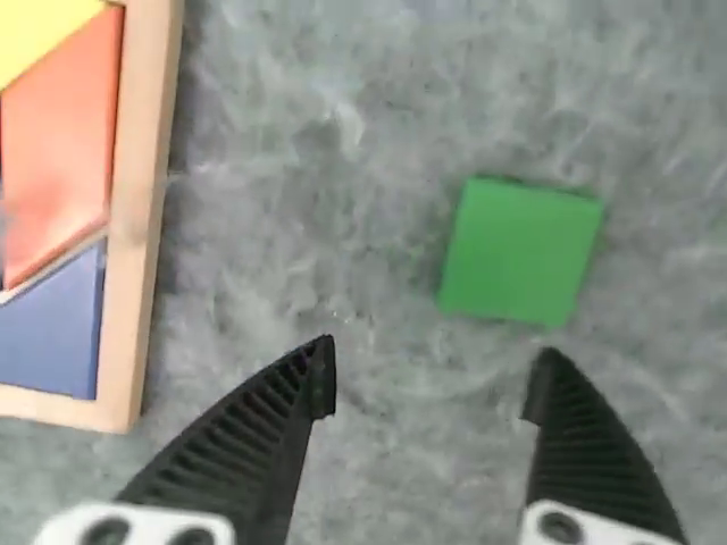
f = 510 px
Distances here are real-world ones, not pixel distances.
The distance separating the spot at (612, 253) and the spot at (114, 184) is roughly 13 centimeters.
The camera sees the spot at (114, 184) at a depth of 12 centimeters.
Between the spot at (502, 187) and the spot at (318, 505), the lens is nearest to the spot at (502, 187).
The z-distance from the camera to the spot at (612, 253) is 14 centimeters.
From the lens, the spot at (103, 232) is about 13 centimeters away.
The spot at (536, 175) has a depth from the camera of 13 centimeters.
The straight-line distance between the spot at (318, 505) and the spot at (536, 175) is 12 centimeters.
